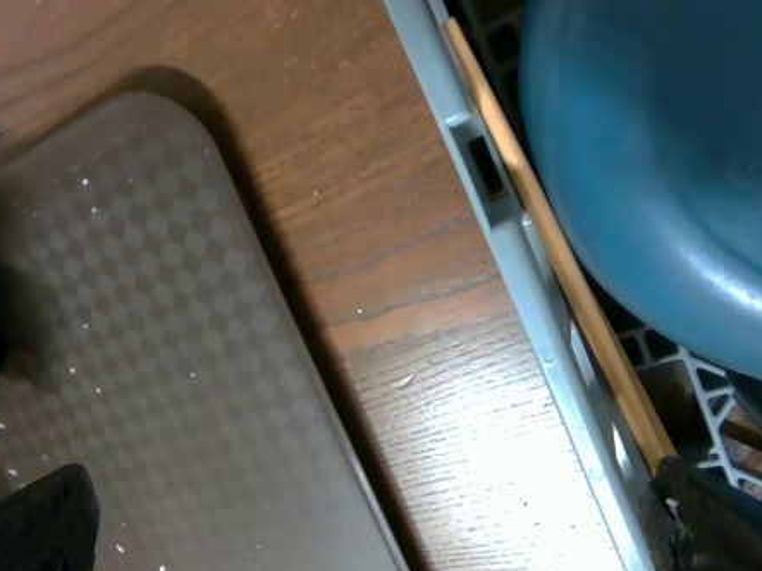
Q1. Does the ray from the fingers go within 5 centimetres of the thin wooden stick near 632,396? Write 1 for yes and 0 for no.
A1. 0

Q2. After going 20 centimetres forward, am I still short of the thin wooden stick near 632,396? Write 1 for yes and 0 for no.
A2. 0

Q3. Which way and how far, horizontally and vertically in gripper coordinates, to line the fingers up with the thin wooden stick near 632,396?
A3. right: 9.3 centimetres, down: 3.6 centimetres

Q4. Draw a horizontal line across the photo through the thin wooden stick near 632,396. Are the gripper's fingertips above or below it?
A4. below

